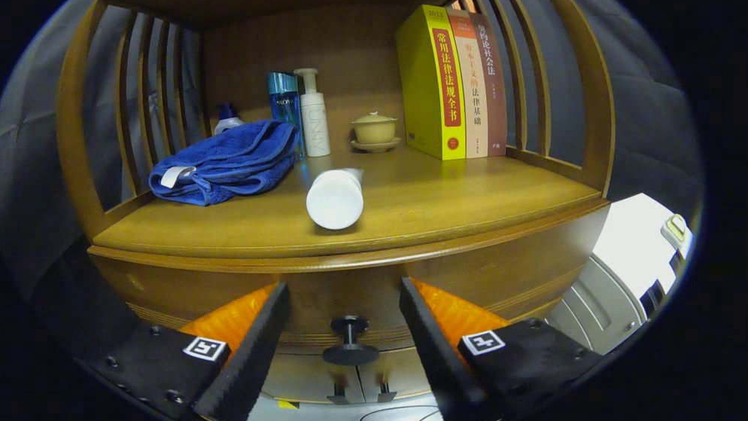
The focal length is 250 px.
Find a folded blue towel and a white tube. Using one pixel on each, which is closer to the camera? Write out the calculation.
Folded blue towel: pixel (227, 163), depth: about 23.5 cm
White tube: pixel (336, 197), depth: about 15.4 cm
Depths: 15.4 < 23.5
Closer: white tube
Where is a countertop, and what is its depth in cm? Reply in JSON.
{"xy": [457, 201], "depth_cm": 18.5}
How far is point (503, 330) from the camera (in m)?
0.064
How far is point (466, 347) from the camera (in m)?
0.061
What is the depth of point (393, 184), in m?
0.241
